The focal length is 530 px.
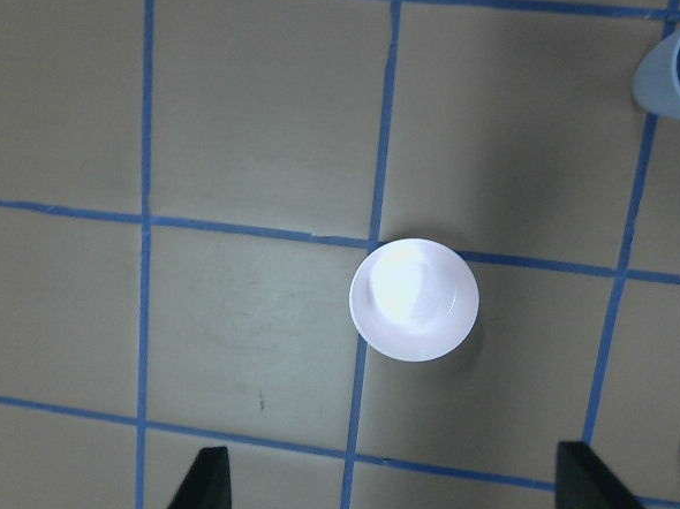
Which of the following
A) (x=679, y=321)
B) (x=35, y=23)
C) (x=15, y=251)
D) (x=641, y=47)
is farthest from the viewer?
(x=15, y=251)

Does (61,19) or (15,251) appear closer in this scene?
(61,19)

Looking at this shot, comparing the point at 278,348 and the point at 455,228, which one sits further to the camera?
the point at 278,348

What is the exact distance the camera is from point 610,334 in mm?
543

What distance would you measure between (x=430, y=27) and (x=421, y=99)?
67mm

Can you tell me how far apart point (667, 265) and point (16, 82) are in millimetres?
703

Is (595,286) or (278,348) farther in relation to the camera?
(278,348)

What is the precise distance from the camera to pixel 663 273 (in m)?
0.526

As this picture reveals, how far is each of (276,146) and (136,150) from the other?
0.153 meters

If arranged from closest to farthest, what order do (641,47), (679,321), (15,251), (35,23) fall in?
(641,47) < (679,321) < (35,23) < (15,251)

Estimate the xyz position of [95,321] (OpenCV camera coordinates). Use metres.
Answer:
(-0.283, 0.078, 0.620)

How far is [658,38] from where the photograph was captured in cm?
49.0

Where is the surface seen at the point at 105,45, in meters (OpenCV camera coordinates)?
(-0.243, -0.217, 0.561)

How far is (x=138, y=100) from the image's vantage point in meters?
0.567

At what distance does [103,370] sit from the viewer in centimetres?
63.0

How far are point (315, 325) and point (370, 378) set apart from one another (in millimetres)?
85

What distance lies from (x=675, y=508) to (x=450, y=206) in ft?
1.352

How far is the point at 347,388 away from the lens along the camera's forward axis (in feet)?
1.947

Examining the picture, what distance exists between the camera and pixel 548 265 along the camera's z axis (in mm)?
539

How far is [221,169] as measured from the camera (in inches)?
22.38

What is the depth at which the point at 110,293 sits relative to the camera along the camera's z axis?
611mm

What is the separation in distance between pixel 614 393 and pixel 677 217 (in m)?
0.190

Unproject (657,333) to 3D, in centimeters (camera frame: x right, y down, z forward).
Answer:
(32.3, 8.0, 53.7)
